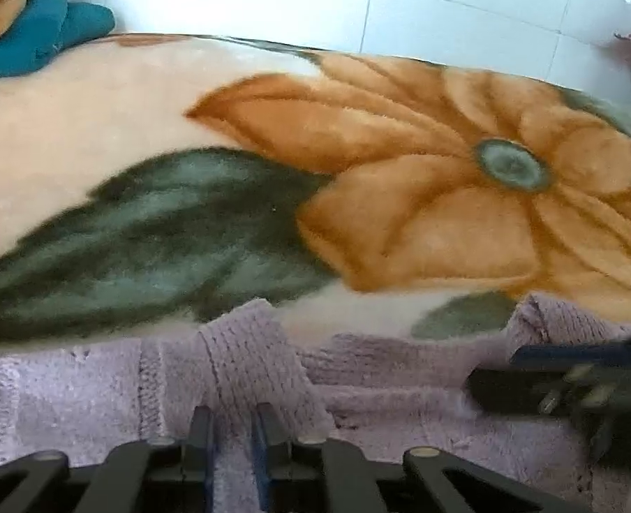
**If I'm looking through this camera, how far away is pixel <491, 299>? [centimeters] A rough figure will do.**
about 26cm

**Hey, which is nearer the camera, pixel <271, 448> or pixel <149, 313>?**
pixel <271, 448>

**How far is pixel <417, 363> from where the picture was taken? [centimeters] A rough figure will do.**
about 19cm

**between pixel <591, 393> and pixel <159, 123> which is further from camera**
pixel <159, 123>

**From where this photo was taken, how far away is pixel <413, 296>? [centimeters] A rough figure will do.**
about 25cm

